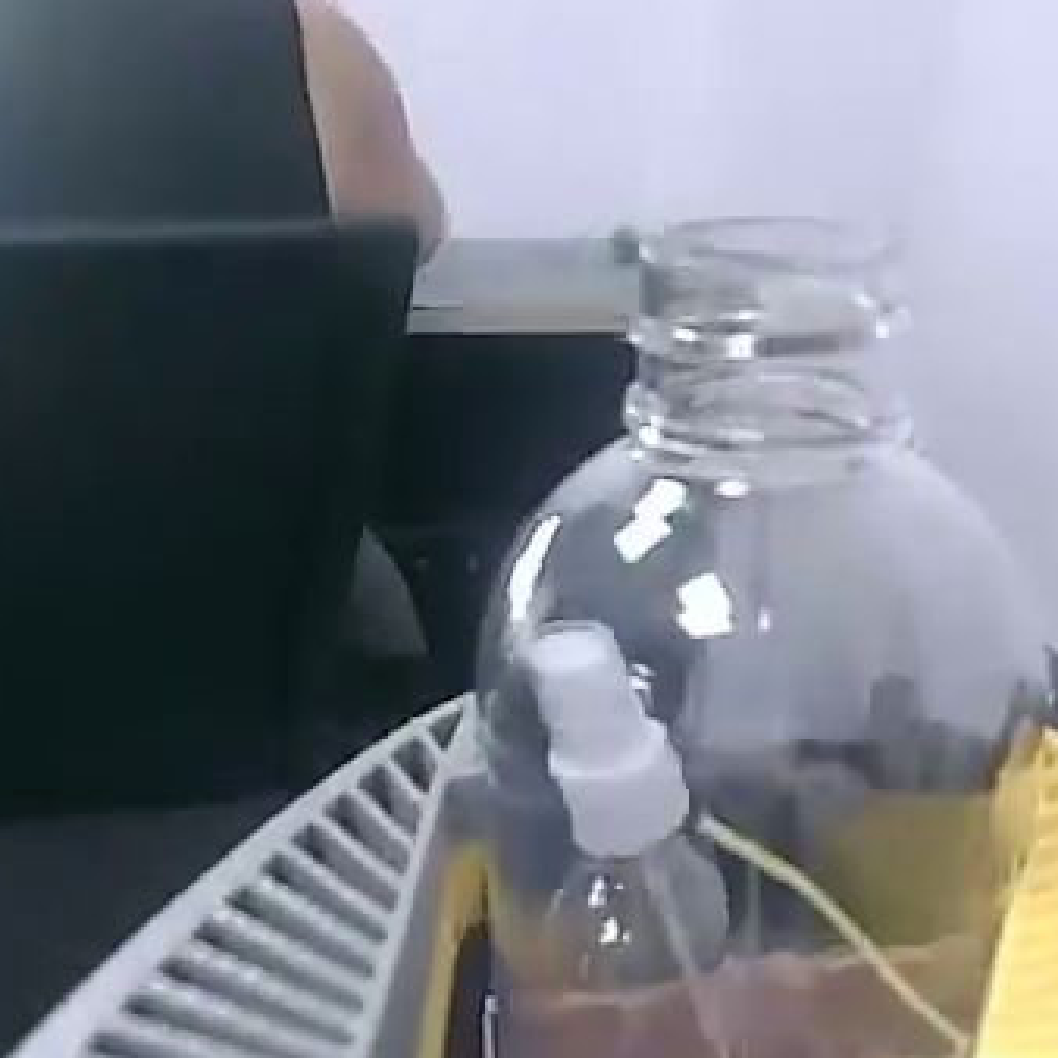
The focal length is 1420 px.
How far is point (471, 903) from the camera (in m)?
0.12
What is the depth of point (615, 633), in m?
0.10
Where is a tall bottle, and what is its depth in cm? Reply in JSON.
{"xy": [765, 658], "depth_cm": 10.1}
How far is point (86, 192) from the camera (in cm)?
70.1
